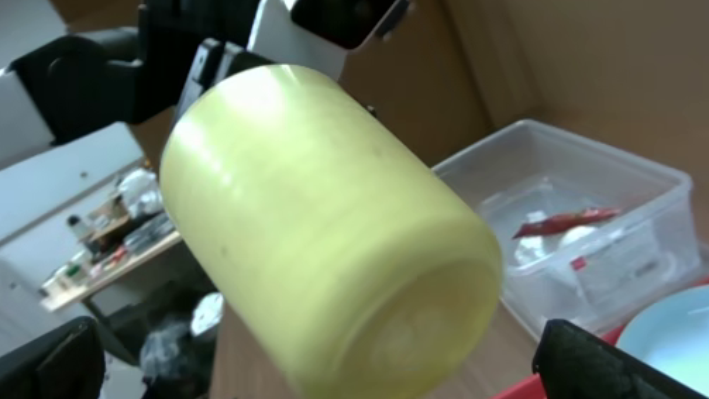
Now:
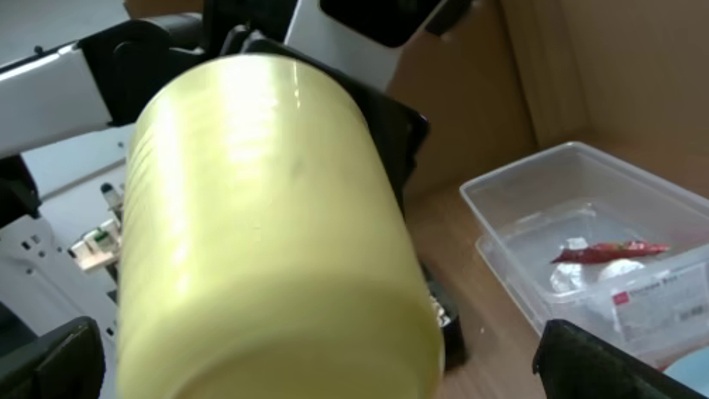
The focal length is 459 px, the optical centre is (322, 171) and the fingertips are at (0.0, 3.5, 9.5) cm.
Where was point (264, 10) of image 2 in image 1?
[198, 20]
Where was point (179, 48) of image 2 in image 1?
[117, 61]
